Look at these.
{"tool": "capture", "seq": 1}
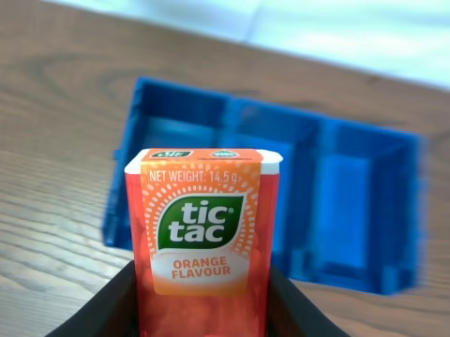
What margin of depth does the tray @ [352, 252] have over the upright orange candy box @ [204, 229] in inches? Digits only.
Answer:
11.8
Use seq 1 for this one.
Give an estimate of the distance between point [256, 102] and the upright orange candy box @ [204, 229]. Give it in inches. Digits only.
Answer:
10.0
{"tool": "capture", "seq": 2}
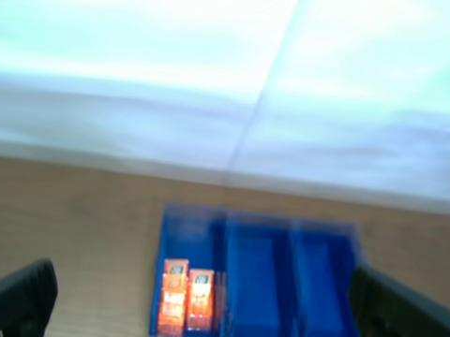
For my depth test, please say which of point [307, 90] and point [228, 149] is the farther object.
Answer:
point [228, 149]
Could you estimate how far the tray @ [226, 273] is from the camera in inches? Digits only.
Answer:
15.6
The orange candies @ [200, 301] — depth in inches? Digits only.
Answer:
16.7
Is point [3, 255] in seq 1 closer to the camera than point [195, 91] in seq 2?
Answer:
Yes.
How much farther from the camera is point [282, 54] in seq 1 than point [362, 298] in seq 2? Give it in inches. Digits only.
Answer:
13.5
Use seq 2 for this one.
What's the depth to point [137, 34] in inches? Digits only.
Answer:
13.0
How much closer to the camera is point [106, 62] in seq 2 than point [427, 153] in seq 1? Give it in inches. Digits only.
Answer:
3.1
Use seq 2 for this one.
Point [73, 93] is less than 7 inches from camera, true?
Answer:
No.
